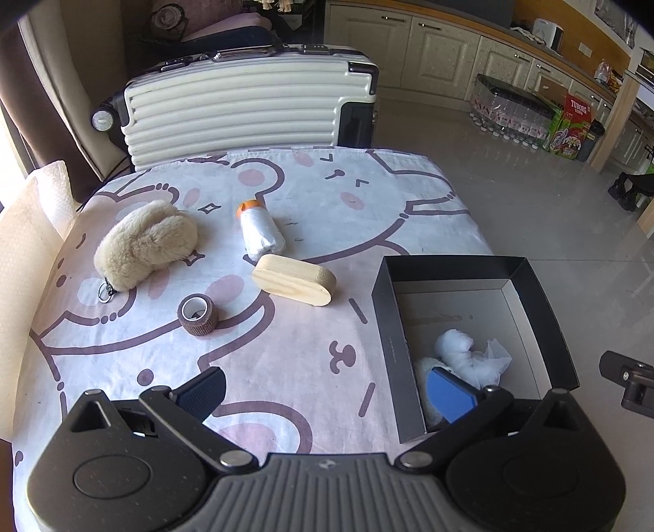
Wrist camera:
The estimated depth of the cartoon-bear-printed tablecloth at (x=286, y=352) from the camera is 12.3 inches.
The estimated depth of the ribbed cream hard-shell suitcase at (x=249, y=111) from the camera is 17.8 inches.
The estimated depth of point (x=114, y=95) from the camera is 13.9 inches.
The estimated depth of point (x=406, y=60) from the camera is 39.6 inches.
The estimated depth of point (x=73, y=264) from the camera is 14.5 inches.
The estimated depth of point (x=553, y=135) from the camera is 40.8 inches.
